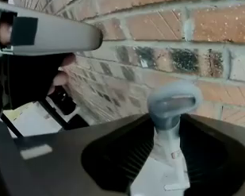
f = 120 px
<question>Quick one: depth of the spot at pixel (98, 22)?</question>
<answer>About 250 mm from the camera.</answer>
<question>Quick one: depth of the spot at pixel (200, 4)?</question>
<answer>About 87 mm from the camera.</answer>
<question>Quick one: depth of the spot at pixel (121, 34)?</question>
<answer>About 223 mm from the camera.</answer>
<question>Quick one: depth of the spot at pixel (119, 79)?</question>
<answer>About 365 mm from the camera.</answer>
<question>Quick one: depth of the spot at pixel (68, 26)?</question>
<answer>About 90 mm from the camera.</answer>
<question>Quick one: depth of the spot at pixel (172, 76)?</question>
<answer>About 208 mm from the camera.</answer>
